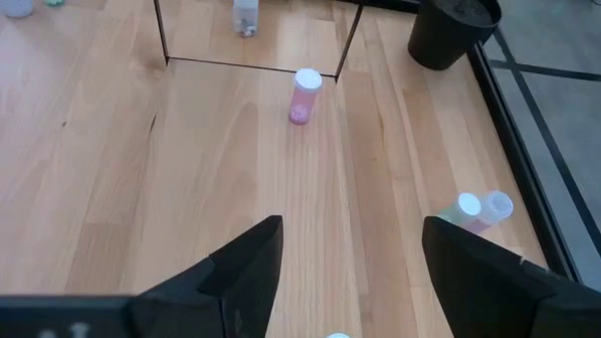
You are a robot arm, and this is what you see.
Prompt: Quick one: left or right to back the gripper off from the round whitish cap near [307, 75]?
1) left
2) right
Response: 2

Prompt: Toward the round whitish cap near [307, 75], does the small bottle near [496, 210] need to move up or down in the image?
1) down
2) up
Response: 2

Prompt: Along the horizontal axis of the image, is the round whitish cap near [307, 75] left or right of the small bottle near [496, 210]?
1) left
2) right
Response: 1

